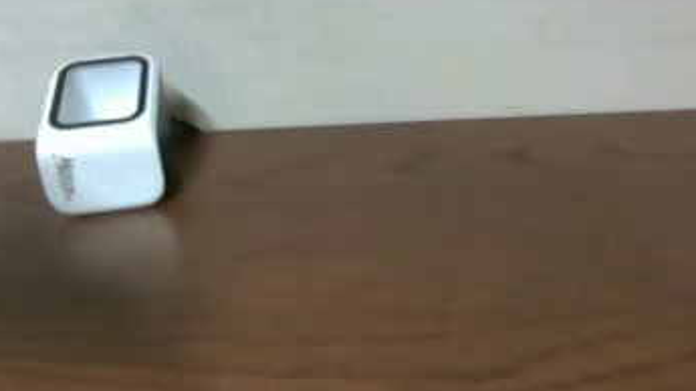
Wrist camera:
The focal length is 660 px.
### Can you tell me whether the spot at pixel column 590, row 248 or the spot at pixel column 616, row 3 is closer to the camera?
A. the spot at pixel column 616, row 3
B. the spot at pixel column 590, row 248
B

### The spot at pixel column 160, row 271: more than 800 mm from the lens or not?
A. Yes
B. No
B

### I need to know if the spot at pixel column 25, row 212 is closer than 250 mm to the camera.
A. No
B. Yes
A

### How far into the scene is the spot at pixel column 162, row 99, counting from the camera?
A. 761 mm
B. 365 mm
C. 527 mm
C

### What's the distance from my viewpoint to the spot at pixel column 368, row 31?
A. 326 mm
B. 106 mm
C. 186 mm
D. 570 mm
D

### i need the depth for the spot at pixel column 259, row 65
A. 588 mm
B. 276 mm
A

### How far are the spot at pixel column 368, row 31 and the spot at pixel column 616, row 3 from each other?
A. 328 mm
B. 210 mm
B

